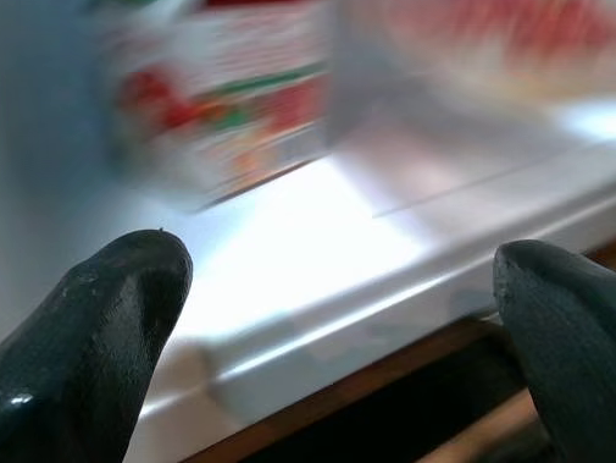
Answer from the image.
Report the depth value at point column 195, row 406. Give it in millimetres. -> ~132 mm.
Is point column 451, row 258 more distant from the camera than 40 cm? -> Nope.
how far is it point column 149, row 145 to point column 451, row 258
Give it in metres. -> ~0.116 m.
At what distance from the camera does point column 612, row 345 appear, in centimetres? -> ~6.5 cm.
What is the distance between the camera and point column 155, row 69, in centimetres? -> ~16.6 cm.
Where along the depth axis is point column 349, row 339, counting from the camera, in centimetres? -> ~15.7 cm.
